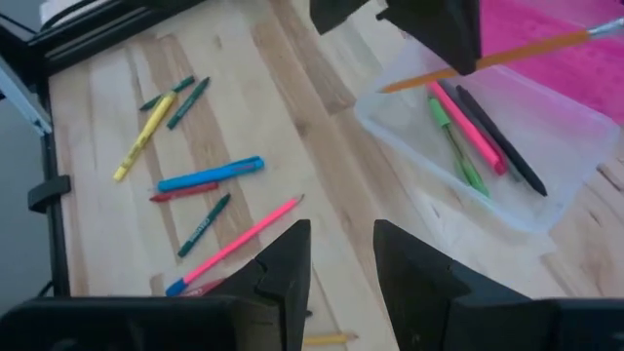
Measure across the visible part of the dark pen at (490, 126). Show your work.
Physical size ≈ 14.3 cm
Endpoints: (457, 86), (546, 195)
Apparent size = √((546 − 457)² + (195 − 86)²) = 141 px
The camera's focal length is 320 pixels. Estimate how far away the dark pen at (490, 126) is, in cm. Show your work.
Distance from the camera = focal length × physical size ÷ apparent size = 320 × 14.3 ÷ 141 = 32.5 cm
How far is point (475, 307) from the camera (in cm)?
5.2
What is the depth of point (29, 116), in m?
0.450
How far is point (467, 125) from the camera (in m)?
0.333
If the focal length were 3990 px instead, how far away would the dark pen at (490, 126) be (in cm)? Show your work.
Distance from the camera = focal length × physical size ÷ apparent size = 3990 × 14.3 ÷ 141 = 404.7 cm
